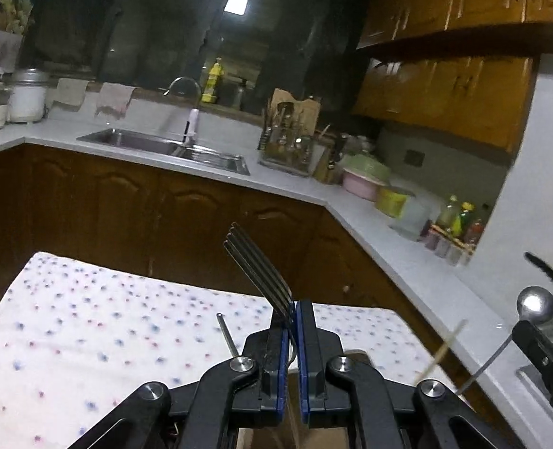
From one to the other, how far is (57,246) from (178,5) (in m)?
1.56

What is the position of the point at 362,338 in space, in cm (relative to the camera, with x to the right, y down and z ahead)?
(16.4, 21.7, 51.3)

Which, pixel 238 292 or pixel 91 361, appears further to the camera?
pixel 238 292

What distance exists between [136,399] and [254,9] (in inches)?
79.74

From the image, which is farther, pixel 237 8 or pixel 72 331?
pixel 237 8

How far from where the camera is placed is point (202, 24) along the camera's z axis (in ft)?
4.84

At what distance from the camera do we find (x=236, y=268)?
133.6cm

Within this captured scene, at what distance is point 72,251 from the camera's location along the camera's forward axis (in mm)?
1136

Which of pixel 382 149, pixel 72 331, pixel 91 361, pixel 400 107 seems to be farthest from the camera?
pixel 382 149

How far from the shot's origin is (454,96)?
93.4cm

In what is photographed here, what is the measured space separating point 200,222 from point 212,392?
46.85 inches

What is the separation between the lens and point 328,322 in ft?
1.76

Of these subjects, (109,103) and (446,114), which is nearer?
(446,114)

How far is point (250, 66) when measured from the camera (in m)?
1.63

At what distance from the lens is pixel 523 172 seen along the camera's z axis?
0.66m

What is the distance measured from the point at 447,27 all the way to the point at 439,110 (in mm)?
378

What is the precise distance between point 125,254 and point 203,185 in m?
0.49

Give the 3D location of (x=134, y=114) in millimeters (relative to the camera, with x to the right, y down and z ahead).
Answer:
(-821, -632, 1454)

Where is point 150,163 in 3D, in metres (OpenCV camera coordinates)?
(-0.503, -0.242, 1.071)

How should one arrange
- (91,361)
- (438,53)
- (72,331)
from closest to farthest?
(91,361), (72,331), (438,53)

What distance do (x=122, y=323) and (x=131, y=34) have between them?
1.84m

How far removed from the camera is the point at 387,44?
1299 mm

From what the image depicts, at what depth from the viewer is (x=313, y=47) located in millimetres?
1652
